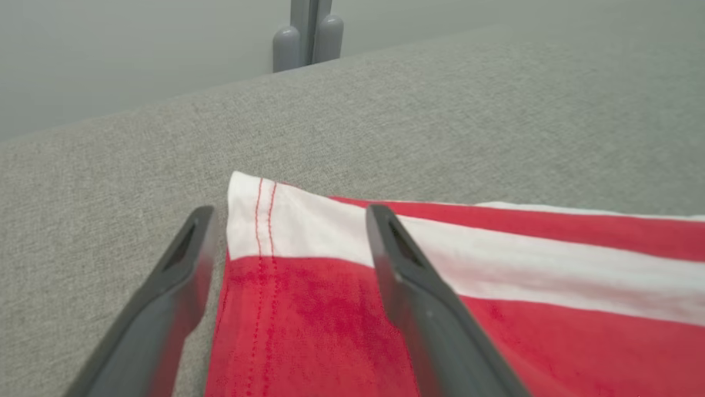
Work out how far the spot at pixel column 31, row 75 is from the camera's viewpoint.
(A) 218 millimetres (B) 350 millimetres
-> (B)
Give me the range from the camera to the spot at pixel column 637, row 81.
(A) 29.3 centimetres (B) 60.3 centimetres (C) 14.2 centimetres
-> (A)
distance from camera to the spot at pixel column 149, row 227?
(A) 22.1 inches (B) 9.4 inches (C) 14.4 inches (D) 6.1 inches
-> (D)
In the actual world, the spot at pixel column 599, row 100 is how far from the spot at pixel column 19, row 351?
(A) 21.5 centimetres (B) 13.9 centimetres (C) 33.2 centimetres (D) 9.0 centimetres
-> (C)
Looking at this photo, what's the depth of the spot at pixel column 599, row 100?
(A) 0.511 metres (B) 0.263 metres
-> (B)
